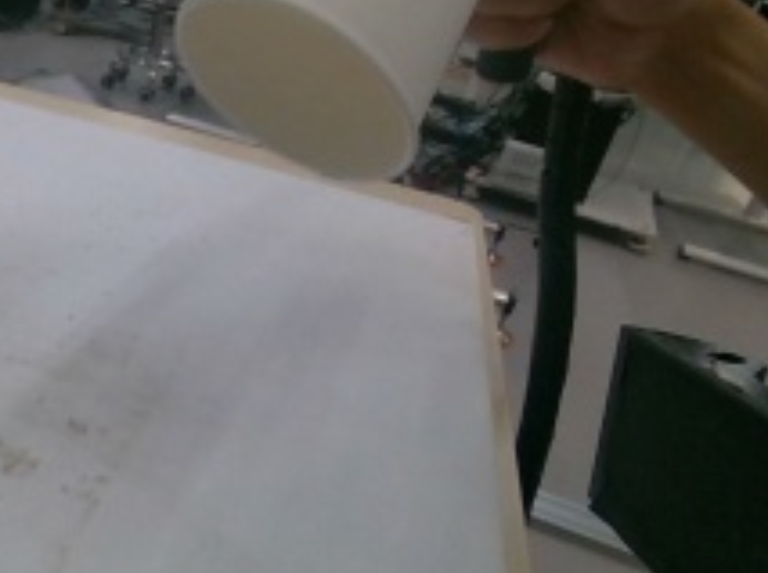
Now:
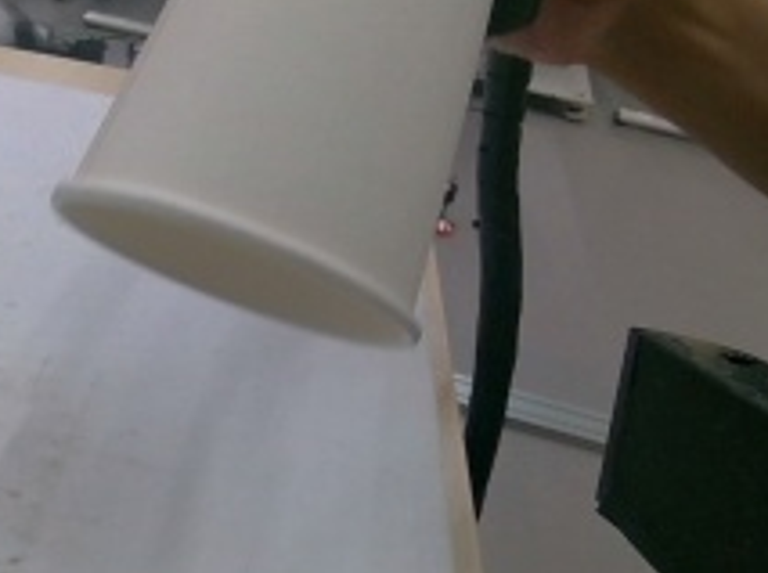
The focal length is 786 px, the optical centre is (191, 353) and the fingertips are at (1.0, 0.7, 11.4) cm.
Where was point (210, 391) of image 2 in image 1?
[279, 374]
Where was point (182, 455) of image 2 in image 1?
[249, 413]
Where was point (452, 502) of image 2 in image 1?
[499, 471]
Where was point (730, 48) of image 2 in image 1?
[761, 88]
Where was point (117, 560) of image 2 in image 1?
[191, 490]
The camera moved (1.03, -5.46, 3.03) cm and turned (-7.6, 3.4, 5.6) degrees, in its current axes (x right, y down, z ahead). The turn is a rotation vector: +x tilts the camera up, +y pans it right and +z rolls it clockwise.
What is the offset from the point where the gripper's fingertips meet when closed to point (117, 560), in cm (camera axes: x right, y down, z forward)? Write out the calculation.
Same point in image 1: (191, 490)
Lens distortion: small
Corrected for the turn = (191, 490) rotated by (7.6, -3.4, -5.6) degrees = (153, 386)
Shift in y = 386 - 560 = -174 px
Pixels from centre = 386 - 353 = 33 px
Depth = (focal length · move down - pixels from centre · move ahead) / shift = (786 · (-5.46) - 33 · 3.03) / (-174) = (-4291.56 - 99.99) / (-174) = -4391.55 / (-174) = 25.2 cm
Right of the camera = (x - centre x) · depth / focal length = (117 - 191) · 25.2 / 786 = -2.4 cm
Down from the camera = (y - centre y) · depth / focal length = (560 - 353) · 25.2 / 786 = 6.6 cm
Offset = (right, down, depth) - fingertips = (-2.4, 6.6, 25.2) - (1.0, 0.7, 11.4) = (-3.4, 5.9, 13.8) cm
Would the fingertips close on that exact spot? no
